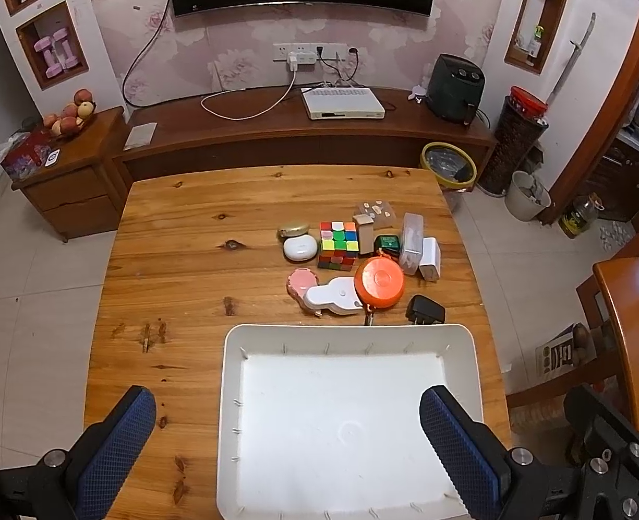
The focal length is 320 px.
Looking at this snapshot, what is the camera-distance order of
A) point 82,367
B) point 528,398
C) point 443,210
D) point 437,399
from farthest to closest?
1. point 82,367
2. point 528,398
3. point 443,210
4. point 437,399

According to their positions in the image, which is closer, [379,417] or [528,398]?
[379,417]

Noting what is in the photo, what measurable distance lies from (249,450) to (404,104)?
1494 mm

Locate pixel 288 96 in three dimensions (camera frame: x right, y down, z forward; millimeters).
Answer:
(-120, -746, 1318)

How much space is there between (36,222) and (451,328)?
2.024 m

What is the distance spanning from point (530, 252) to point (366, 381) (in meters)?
1.459

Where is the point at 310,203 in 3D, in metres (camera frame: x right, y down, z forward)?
(-0.015, -0.102, 0.574)

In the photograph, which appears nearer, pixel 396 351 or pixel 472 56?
pixel 396 351

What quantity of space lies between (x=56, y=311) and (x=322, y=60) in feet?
5.376

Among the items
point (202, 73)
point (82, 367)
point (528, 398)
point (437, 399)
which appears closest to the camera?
point (437, 399)

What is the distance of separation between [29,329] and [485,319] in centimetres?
165.1

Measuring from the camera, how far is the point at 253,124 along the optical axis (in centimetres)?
117.8

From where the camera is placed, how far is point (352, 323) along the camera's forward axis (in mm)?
454

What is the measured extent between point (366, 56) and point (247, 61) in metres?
0.541

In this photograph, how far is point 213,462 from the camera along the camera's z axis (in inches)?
13.05

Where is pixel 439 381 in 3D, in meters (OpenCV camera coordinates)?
(0.177, 0.169, 0.414)

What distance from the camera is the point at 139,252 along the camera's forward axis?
49.2cm

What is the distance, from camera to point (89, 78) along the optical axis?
0.968m

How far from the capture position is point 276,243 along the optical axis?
522 millimetres

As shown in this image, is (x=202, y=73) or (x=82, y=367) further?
(x=202, y=73)

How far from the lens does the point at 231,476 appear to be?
0.987 feet

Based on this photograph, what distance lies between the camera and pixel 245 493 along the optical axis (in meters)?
0.313

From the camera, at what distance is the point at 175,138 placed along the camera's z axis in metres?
1.131
